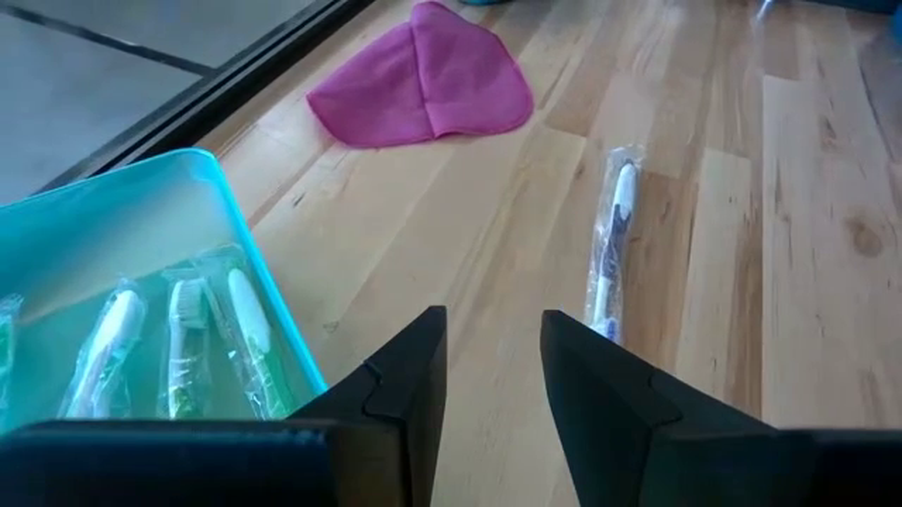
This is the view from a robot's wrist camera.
1. Hit the blue bin located at x=120, y=226 from its left side, as seen in the image: would it move toward the picture's middle?
yes
2. Suppose the blue bin located at x=120, y=226 gets bumped rightward in the photo. Does that move it toward the centre?
yes
3. In a per-half count of items, which half's total, right or left, does the toothbrush located at x=606, y=279 add to?
right
